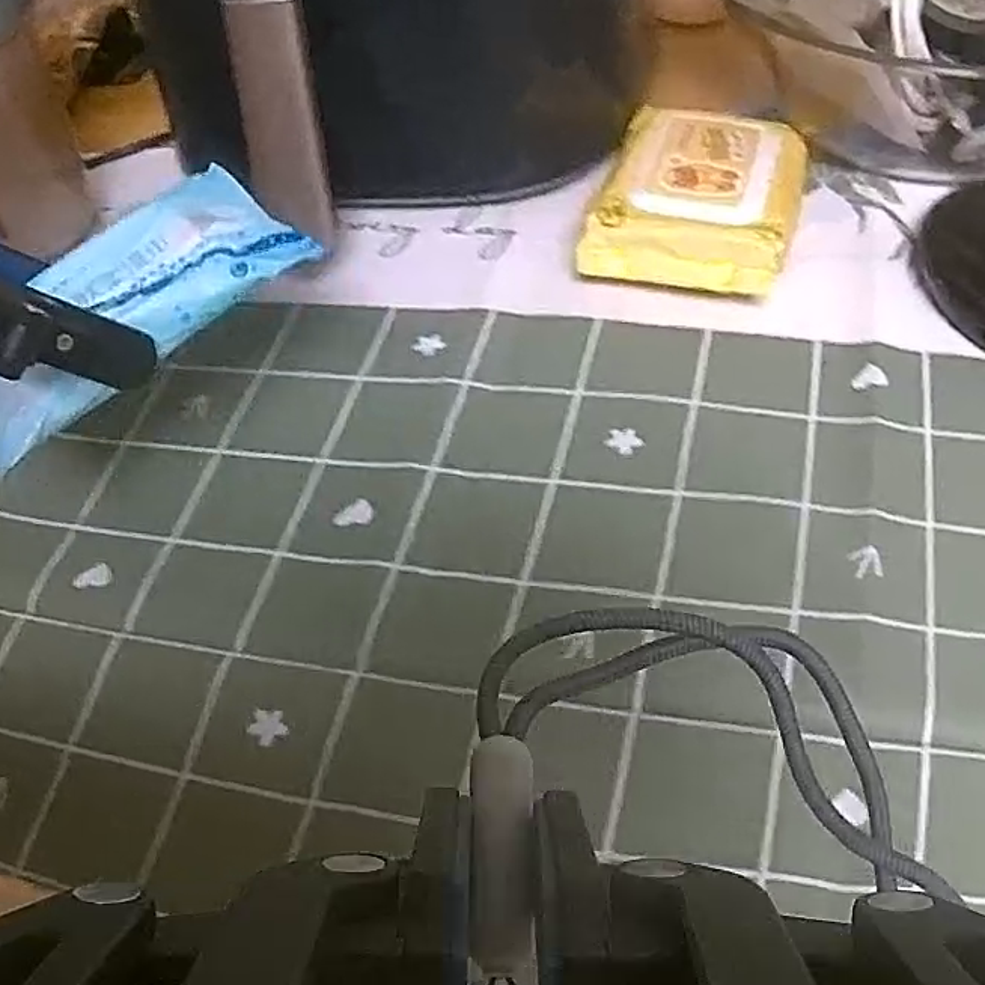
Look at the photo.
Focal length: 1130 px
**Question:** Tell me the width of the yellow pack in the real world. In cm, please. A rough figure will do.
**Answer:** 9 cm

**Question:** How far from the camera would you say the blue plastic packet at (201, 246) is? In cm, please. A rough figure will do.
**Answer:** 34 cm

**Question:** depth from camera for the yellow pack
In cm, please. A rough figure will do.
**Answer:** 48 cm

